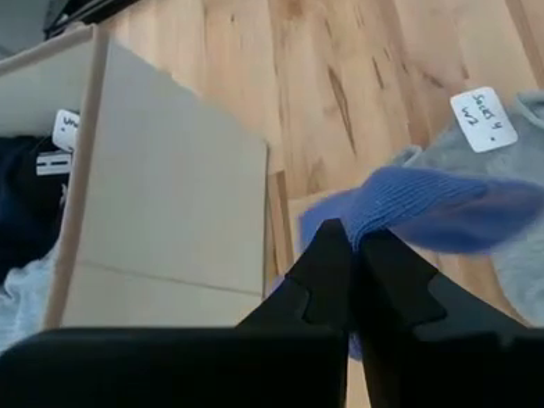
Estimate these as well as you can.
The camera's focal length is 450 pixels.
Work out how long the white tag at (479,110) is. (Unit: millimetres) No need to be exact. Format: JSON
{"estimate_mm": 49}
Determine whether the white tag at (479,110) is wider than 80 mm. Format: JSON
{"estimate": false}
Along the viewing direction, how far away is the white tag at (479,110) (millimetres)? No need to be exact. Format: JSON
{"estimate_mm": 338}
